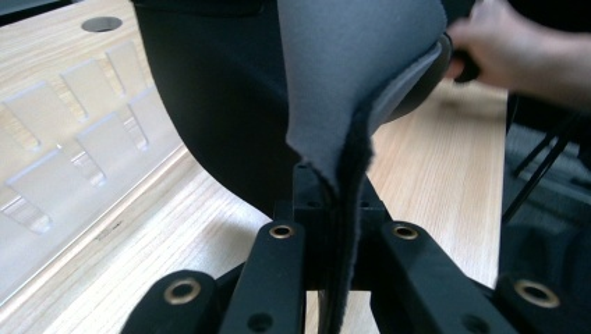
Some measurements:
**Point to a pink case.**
Not found

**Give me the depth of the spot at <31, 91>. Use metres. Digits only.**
0.197

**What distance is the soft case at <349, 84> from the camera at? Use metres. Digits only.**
0.066

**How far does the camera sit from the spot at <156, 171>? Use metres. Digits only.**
0.244

